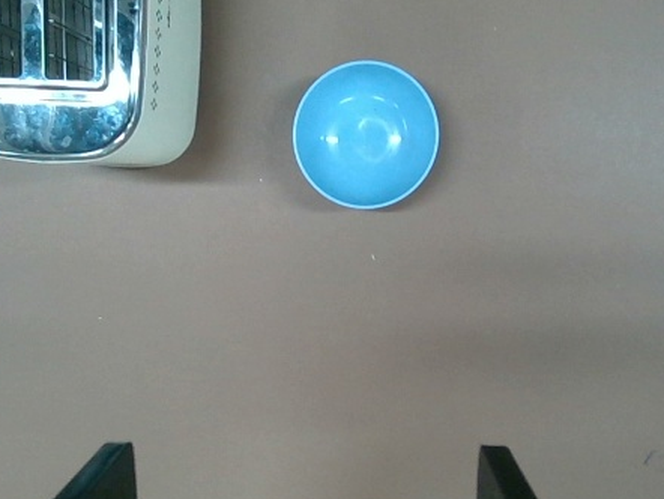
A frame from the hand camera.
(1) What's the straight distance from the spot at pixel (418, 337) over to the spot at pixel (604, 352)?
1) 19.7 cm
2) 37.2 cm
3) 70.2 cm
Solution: 1
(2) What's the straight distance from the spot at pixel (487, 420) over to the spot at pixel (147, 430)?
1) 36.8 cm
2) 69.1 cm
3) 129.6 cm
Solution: 1
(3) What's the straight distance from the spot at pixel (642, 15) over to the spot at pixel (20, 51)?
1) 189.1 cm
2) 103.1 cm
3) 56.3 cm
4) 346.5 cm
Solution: 3
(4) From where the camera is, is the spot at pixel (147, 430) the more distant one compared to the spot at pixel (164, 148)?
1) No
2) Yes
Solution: 2
